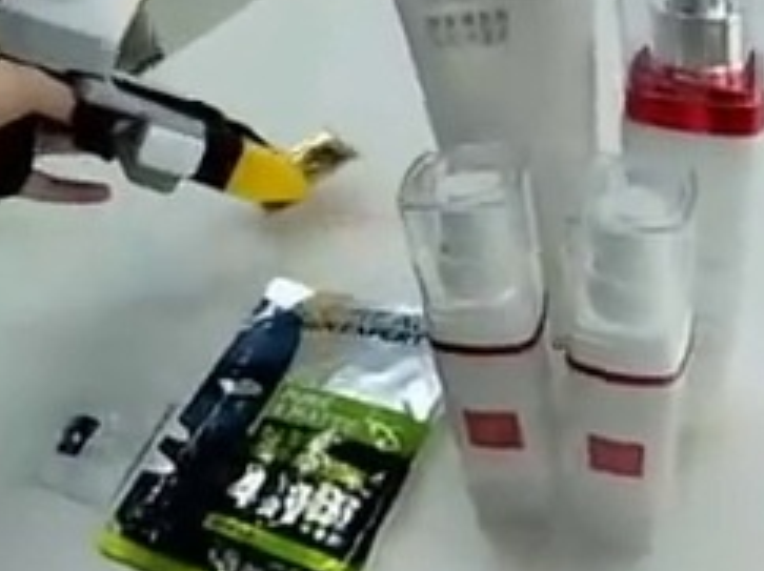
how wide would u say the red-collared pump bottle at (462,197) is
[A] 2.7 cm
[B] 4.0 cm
[A] 2.7 cm
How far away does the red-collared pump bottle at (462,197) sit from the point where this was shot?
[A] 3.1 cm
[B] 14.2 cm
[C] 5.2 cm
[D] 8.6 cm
[B] 14.2 cm
